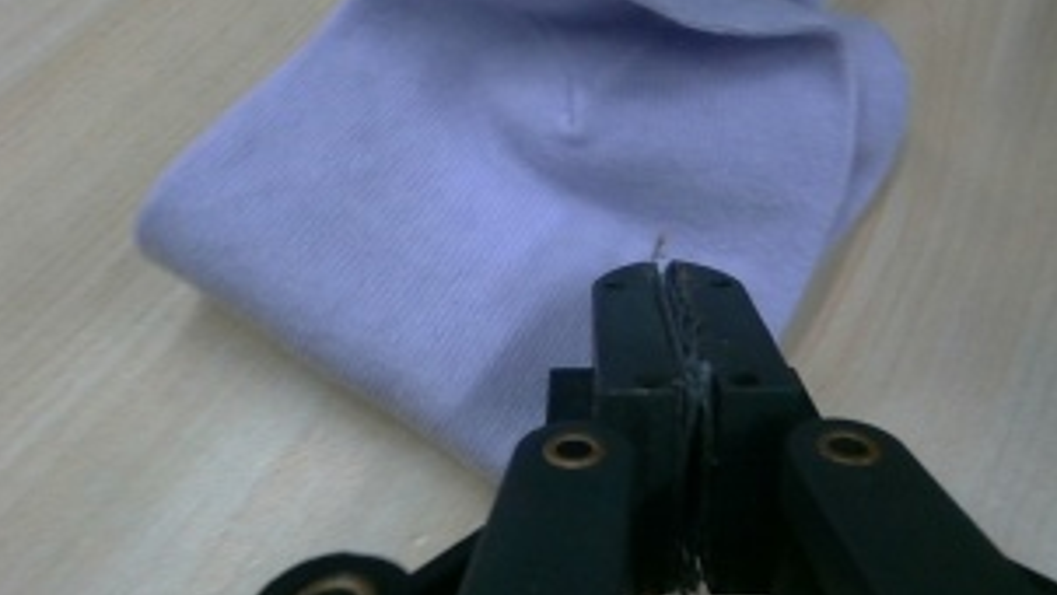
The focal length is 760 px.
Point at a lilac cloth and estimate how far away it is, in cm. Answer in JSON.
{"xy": [554, 110], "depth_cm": 12.6}
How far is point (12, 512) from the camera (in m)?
0.102
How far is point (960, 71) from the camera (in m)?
0.160
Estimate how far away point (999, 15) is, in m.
0.169
